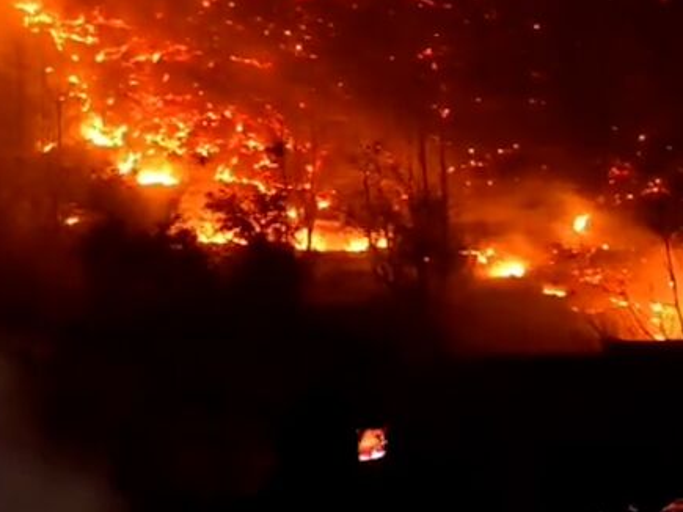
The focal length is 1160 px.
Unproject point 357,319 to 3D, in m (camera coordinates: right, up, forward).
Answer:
(0.25, -0.88, 16.28)

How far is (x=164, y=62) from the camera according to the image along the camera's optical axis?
2411cm

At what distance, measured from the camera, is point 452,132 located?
23.2m

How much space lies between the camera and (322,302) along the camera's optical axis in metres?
17.2

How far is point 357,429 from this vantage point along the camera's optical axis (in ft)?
7.65

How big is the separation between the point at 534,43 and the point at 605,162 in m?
2.92

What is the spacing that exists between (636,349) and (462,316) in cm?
832

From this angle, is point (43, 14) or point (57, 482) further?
point (43, 14)

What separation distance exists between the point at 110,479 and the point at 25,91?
444 inches

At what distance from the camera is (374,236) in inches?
854

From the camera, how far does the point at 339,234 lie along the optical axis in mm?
22278

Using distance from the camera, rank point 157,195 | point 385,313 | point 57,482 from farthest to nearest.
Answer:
point 157,195 > point 385,313 > point 57,482

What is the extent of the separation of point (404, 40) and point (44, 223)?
9.84 metres

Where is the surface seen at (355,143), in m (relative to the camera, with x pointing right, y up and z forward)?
(0.31, 2.27, 23.23)

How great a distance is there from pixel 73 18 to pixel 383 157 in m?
6.90

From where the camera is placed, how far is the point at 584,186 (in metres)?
22.7

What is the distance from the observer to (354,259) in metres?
21.0

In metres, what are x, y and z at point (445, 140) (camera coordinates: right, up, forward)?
(2.12, 2.34, 23.18)

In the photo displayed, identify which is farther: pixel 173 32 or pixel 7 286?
pixel 173 32

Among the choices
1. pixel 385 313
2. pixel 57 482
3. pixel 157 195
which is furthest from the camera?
pixel 157 195

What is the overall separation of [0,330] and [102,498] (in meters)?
2.17

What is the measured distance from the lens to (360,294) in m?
19.5
